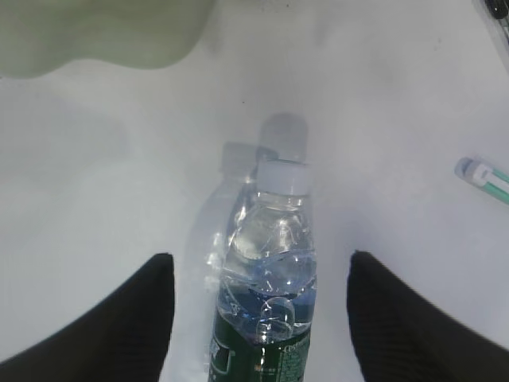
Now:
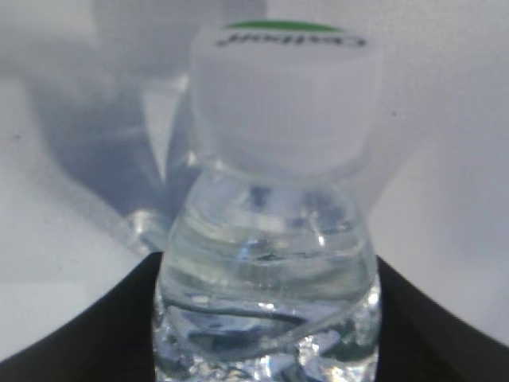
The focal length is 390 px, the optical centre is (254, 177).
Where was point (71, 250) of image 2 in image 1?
[182, 248]
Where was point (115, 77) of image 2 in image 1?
[222, 174]
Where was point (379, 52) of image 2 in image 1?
[316, 176]
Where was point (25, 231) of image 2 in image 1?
[167, 235]
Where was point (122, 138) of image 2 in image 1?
[218, 197]
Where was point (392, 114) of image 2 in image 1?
[322, 201]
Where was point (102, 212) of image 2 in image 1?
[201, 230]
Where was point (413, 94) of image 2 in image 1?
[330, 193]
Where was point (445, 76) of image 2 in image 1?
[341, 188]
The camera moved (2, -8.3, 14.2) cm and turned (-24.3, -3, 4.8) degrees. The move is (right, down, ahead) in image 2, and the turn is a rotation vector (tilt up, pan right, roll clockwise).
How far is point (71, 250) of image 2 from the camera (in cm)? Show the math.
Match in image 1: (182, 248)
Lens distortion: small
Without the rotation = (182, 248) rotated by (24.3, 3, -4.8) degrees = (202, 85)
Shift in y = 85 - 250 = -165 px
Pixels from centre = 85 - 177 = -92 px
Depth = (focal length * move down - pixels from centre * move ahead) / shift = (390 * (-8.3) - (-92) * 14.2) / (-165) = (-3237 - (-1306.4)) / (-165) = -1930.6 / (-165) = 11.7 cm
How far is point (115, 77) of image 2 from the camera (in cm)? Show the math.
Match in image 1: (222, 174)
Lens distortion: small
Without the rotation = (222, 174) rotated by (24.3, 3, -4.8) degrees = (233, 0)
Shift in x = 233 - 115 = 118 px
Pixels from centre = 233 - 254 = -21 px
Depth = (focal length * move right - pixels from centre * move ahead) / shift = (390 * 2 - (-21) * 14.2) / 118 = (780 - (-298.2)) / 118 = 1078.2 / 118 = 9.1 cm
